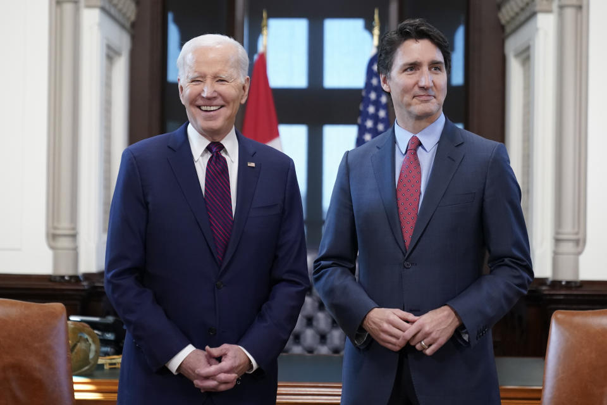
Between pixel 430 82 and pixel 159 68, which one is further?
pixel 159 68

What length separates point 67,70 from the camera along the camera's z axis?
4.55 metres

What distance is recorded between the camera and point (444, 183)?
6.45ft

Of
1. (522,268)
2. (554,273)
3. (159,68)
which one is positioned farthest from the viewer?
(159,68)

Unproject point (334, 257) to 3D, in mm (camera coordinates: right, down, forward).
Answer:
(90, 161, 2090)

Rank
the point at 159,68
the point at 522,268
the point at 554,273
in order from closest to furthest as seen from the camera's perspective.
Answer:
the point at 522,268
the point at 554,273
the point at 159,68

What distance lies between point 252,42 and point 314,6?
64 centimetres

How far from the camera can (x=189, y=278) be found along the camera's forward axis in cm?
192

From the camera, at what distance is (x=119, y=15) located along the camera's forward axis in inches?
201

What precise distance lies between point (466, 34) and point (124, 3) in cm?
255

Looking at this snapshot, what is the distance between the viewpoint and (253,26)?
20.4 ft

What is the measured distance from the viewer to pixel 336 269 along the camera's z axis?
2049mm

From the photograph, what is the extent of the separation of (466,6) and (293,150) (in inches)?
71.8

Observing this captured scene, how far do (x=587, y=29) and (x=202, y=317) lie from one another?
11.4ft

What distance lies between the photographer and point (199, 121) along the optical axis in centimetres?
197

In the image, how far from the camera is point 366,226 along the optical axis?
2004 millimetres

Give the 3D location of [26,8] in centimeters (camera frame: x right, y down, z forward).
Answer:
(-179, -125, 459)

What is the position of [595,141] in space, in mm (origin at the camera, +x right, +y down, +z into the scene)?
(1821, -381, 4438)

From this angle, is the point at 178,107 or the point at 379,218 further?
the point at 178,107

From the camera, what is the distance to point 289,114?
20.1 feet

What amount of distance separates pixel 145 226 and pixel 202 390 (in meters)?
0.47

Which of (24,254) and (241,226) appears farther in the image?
(24,254)

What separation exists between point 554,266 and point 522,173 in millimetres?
845
